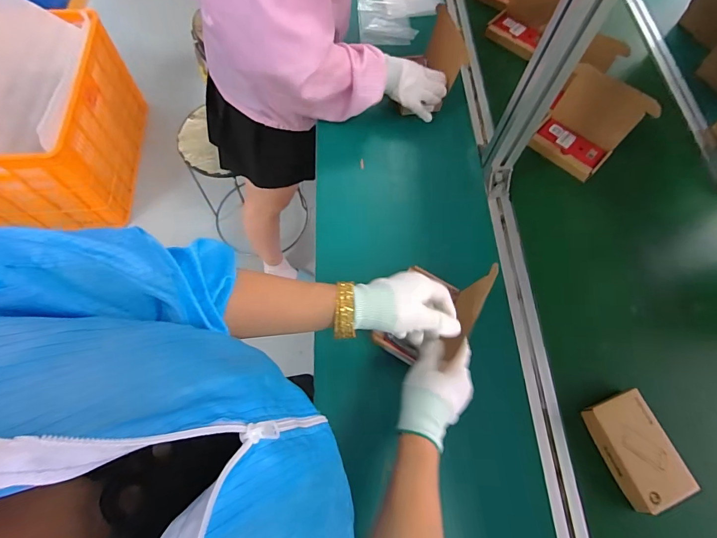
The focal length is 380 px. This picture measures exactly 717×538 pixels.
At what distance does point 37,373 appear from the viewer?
17.1cm

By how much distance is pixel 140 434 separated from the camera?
0.490ft

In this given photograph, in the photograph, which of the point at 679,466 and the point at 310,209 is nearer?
the point at 679,466

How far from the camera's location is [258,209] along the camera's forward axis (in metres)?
1.18

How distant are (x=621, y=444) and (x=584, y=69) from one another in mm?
615

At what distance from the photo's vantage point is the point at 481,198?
704 millimetres

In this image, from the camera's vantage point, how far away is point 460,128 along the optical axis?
2.418 ft

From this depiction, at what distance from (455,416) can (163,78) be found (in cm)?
231.3

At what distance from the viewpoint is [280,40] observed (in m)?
0.54

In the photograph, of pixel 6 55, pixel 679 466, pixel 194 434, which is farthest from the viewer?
pixel 6 55

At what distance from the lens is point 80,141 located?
1.30m

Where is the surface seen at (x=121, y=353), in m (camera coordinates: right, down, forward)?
(-0.126, 0.045, 0.204)

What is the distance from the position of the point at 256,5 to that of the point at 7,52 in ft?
4.93

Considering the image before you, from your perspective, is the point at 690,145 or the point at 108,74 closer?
the point at 690,145

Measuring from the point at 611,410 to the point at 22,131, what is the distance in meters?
2.00

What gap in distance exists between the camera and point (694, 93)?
0.90 meters

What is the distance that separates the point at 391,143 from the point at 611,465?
2.058ft

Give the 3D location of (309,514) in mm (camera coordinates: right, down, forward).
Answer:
(-27, 133, 209)

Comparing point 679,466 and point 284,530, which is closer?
point 284,530

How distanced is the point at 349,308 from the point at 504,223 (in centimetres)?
41.9

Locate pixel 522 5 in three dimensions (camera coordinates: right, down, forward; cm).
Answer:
(37.4, -60.3, 87.9)

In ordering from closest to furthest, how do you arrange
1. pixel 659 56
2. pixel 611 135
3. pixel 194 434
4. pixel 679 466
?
pixel 194 434
pixel 679 466
pixel 611 135
pixel 659 56

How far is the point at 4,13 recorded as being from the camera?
1352mm
